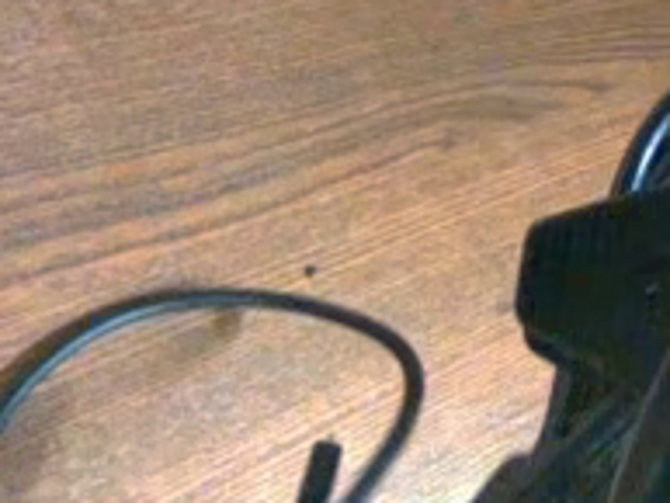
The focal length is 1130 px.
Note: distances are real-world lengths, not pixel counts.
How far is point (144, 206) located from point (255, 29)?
0.271 feet

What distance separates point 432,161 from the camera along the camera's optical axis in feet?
1.406

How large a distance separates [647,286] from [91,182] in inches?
9.97

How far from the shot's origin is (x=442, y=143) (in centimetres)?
43.4

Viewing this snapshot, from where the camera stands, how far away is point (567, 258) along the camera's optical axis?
5.84 inches

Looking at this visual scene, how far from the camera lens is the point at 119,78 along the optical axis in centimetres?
38.5

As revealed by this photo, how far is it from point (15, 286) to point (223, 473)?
0.078m

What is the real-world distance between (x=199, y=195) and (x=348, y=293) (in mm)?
57

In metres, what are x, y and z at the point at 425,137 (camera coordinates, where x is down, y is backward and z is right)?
(-0.043, -0.431, 0.035)

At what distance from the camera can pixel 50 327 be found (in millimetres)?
346

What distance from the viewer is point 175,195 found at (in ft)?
1.239

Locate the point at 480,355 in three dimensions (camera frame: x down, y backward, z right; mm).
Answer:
(37, -406, 52)

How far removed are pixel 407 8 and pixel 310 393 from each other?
0.542 feet

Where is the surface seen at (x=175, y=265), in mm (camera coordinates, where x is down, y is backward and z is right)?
(4, -369, -46)

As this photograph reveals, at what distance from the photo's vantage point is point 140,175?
1.230 ft

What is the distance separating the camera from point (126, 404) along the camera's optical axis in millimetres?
346

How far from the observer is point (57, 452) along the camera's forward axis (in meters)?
0.334
